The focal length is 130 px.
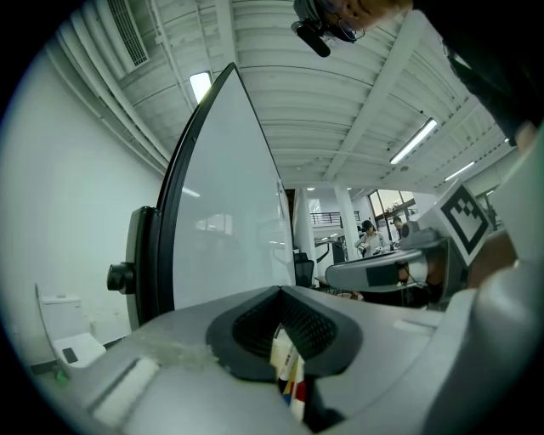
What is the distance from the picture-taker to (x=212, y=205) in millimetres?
176

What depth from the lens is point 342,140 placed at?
1833 mm

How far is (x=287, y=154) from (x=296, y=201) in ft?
4.33

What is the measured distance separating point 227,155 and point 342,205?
2.84 metres

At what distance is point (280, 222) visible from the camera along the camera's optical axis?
73.5 centimetres

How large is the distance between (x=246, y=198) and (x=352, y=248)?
2.70 meters

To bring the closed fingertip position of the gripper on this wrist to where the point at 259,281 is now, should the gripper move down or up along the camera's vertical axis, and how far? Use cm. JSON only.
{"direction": "down", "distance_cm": 11.1}

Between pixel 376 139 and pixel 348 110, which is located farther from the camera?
pixel 376 139

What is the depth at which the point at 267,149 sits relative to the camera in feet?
2.06

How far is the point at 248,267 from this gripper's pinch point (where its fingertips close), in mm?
180

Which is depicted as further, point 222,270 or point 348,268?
point 222,270

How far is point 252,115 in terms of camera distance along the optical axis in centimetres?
41.3

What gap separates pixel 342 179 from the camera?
2712mm

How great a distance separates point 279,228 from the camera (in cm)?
66.9

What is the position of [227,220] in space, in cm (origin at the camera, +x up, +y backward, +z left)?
(-0.2, -21.3, 7.9)

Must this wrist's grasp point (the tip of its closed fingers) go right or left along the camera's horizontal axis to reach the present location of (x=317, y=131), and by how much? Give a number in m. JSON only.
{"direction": "right", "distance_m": 0.659}

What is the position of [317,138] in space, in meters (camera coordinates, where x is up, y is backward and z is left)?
(1.307, -1.818, -0.709)

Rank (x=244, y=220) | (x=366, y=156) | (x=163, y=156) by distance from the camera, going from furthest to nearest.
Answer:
(x=366, y=156) → (x=163, y=156) → (x=244, y=220)

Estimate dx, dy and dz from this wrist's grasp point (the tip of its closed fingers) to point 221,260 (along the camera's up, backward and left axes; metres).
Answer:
(-0.008, -0.071, 0.087)

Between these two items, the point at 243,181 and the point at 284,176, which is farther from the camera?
the point at 284,176

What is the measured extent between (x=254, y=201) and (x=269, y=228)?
16.2cm

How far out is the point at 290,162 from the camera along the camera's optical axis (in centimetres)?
231.1

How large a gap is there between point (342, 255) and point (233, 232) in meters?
3.11

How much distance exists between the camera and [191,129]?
0.436 feet

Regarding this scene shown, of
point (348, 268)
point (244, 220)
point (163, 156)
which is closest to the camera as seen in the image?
point (348, 268)

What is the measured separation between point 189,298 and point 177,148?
17.0cm

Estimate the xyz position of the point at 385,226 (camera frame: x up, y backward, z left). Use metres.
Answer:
(-0.208, -3.145, -3.364)
